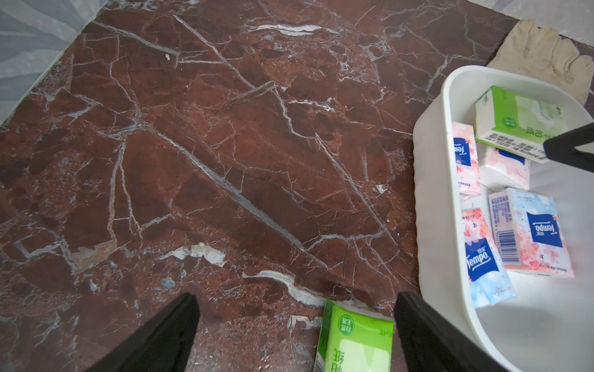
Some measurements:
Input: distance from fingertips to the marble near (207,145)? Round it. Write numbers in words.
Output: seven inches
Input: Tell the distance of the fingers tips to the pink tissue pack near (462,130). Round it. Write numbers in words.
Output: ten inches
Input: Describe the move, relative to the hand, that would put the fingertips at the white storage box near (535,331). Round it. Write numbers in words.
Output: right by nine inches, down by four inches and forward by two inches
